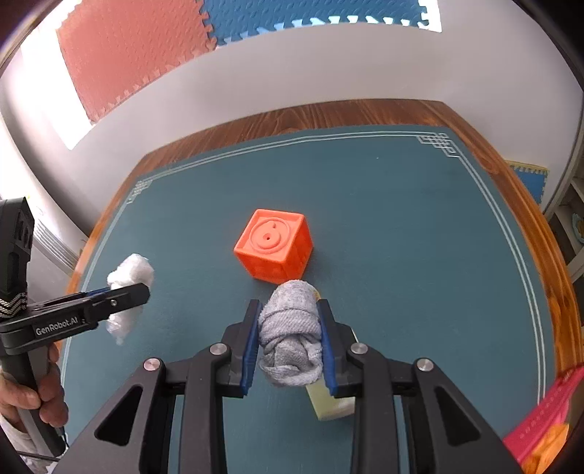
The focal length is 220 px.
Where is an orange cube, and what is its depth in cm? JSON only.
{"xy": [274, 249], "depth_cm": 19.0}
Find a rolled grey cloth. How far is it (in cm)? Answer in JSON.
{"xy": [289, 335], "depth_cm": 9.5}
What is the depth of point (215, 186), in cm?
36.1
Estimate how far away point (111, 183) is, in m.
0.732
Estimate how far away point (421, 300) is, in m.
0.182
